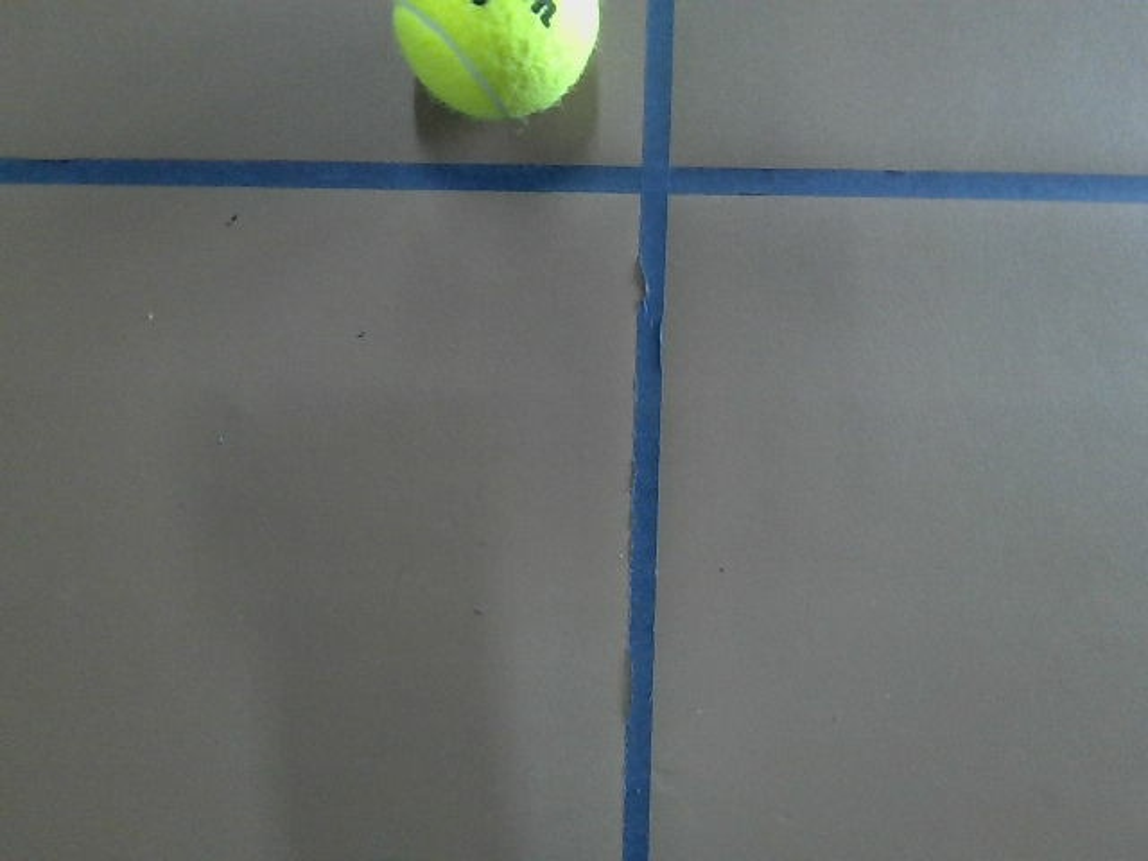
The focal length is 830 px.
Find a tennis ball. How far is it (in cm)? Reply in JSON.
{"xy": [497, 52], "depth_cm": 25.6}
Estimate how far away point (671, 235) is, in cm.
31.3
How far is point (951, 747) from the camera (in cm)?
32.1
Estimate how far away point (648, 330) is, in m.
0.315
